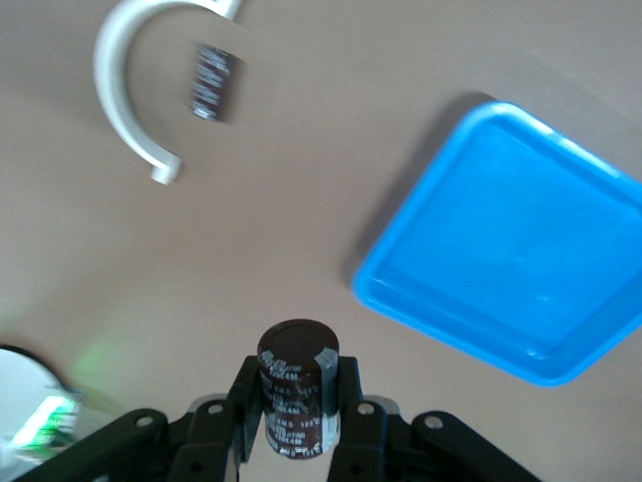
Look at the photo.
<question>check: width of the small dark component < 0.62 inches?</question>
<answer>nope</answer>
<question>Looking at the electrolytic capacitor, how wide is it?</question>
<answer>Probably around 1.1 inches.</answer>
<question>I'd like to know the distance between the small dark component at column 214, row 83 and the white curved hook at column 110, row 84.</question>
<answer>Around 4.1 inches, point to point.</answer>
